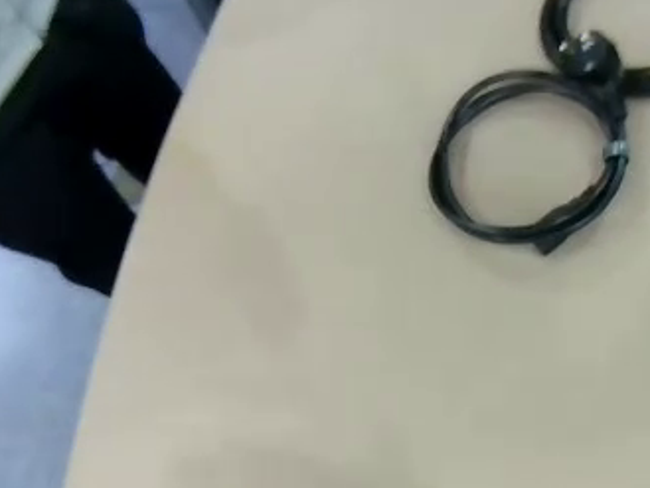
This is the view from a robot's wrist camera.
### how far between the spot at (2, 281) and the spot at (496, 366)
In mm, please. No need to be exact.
1750

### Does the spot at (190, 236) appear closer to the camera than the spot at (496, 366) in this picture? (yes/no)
No.

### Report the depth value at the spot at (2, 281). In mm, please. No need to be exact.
1895

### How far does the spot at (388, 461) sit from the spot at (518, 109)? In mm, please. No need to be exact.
290

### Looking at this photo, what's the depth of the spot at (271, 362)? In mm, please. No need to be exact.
544

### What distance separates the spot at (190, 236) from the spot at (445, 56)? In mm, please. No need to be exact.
264

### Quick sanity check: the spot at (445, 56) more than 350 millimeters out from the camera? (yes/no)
Yes.

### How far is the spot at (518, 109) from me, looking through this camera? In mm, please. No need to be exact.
548

